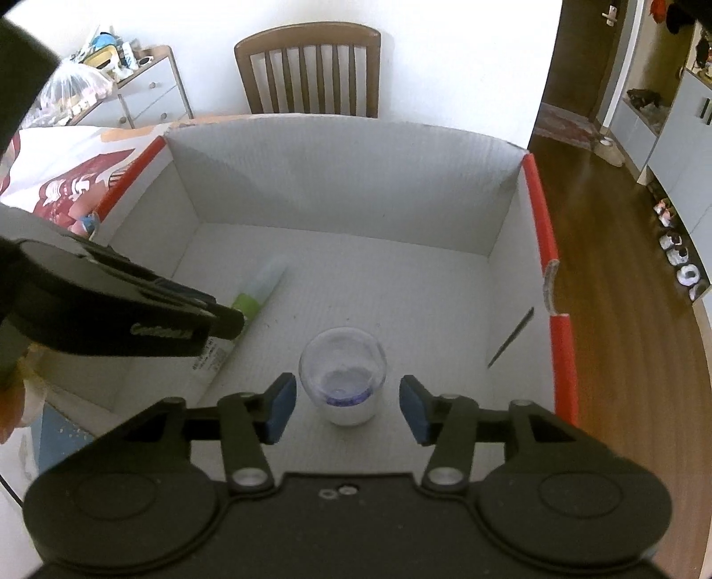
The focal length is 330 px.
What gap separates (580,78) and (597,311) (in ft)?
6.506

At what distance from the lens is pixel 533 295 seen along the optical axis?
0.470ft

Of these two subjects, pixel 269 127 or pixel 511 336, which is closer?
pixel 511 336

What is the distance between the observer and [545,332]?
123 mm

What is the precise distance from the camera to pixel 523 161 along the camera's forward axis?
17.5cm

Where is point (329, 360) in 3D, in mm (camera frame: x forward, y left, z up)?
(141, 9, -24)

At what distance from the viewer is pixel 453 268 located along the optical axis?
25.4cm

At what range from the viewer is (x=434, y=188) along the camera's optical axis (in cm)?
21.9

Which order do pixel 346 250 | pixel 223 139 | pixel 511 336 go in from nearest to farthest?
pixel 511 336, pixel 223 139, pixel 346 250

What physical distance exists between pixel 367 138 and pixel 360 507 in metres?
0.208

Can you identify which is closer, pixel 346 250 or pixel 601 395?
pixel 346 250

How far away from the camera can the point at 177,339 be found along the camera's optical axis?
11.4 centimetres

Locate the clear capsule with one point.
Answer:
[341, 378]

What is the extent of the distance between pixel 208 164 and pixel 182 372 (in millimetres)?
165

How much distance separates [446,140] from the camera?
7.31 inches

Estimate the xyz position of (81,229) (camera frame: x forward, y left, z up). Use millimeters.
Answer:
(283, 311, 87)

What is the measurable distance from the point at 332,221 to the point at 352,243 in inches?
0.96

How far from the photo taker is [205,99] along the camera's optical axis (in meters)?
1.005
